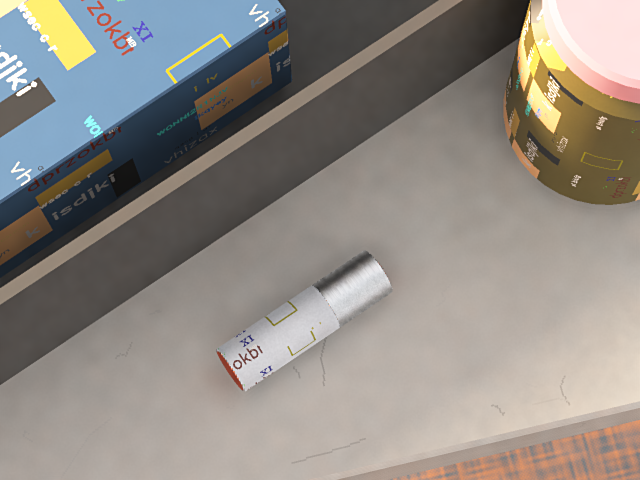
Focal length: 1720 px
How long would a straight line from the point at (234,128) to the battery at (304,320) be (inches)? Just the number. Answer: 3.3
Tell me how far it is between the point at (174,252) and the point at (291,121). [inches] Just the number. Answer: 2.9
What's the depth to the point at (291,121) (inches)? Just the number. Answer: 22.7
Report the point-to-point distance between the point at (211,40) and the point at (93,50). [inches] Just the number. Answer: 1.6
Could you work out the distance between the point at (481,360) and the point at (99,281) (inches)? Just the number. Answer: 5.5
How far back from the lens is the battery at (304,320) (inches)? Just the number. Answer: 23.9
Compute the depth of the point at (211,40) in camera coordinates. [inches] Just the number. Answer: 22.9
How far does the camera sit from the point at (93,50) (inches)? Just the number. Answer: 22.9
